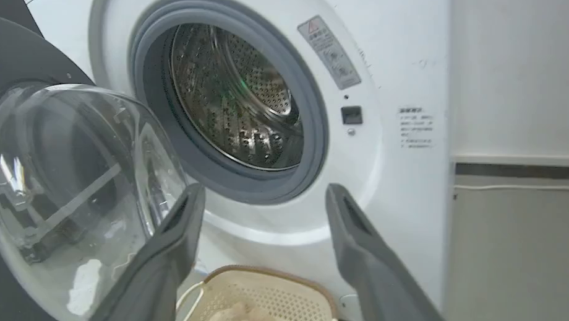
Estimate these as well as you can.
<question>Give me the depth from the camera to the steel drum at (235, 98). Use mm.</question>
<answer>The camera is 723 mm from the steel drum at (235, 98).</answer>
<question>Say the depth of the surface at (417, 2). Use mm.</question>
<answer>About 247 mm.</answer>
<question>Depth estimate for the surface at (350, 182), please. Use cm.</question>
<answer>It's roughly 40.6 cm from the lens.</answer>
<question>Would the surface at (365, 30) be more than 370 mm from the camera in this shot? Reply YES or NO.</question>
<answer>NO</answer>
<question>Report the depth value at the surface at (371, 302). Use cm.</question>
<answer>The surface at (371, 302) sits about 7.5 cm away.</answer>
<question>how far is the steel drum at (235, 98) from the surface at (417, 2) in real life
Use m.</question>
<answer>Just about 0.525 m.</answer>
